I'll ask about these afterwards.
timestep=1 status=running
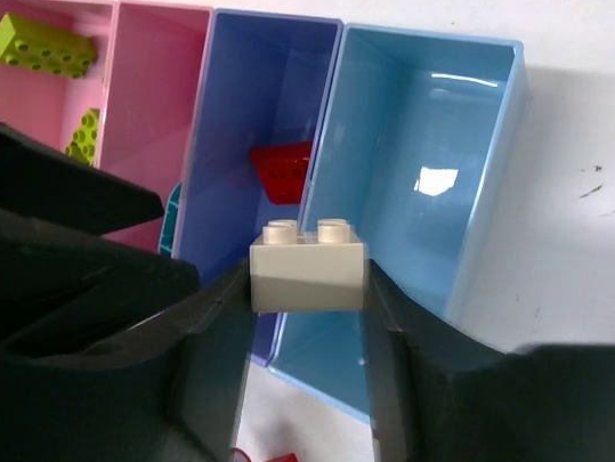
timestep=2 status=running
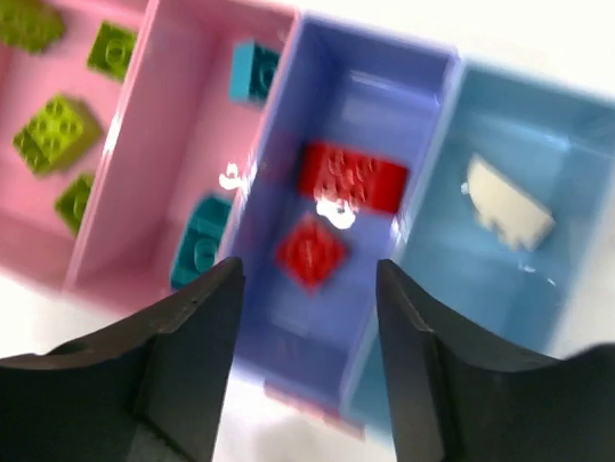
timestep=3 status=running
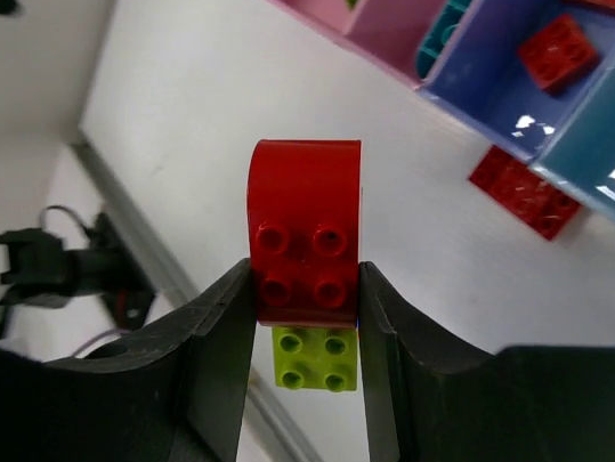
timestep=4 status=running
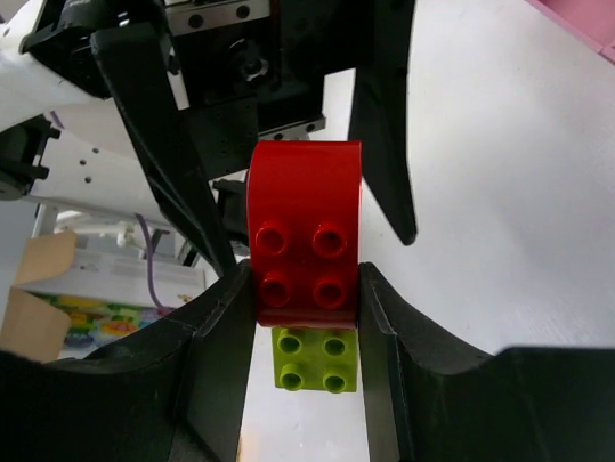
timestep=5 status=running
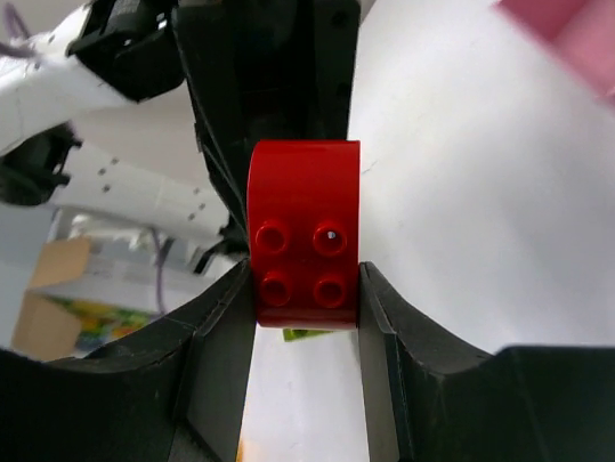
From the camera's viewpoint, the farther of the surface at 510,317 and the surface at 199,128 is the surface at 510,317.
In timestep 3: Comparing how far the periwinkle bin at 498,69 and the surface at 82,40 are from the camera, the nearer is the periwinkle bin at 498,69.
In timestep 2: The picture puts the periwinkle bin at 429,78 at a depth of 22.4 centimeters.
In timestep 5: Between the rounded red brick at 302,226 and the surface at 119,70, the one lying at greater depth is the surface at 119,70.
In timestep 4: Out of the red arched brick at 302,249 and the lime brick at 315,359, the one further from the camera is the lime brick.
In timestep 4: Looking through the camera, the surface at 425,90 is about 49.0 centimeters away.
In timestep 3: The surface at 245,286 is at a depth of 12.3 centimeters.
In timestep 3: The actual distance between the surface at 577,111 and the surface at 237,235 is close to 33.8 centimeters.
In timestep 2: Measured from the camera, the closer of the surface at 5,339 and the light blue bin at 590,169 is the light blue bin at 590,169.
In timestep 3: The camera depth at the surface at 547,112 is 26.0 centimeters.
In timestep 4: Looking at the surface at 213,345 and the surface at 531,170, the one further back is the surface at 531,170.
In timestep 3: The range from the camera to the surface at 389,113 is 34.1 centimeters.
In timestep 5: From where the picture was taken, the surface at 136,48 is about 27.5 centimeters away.
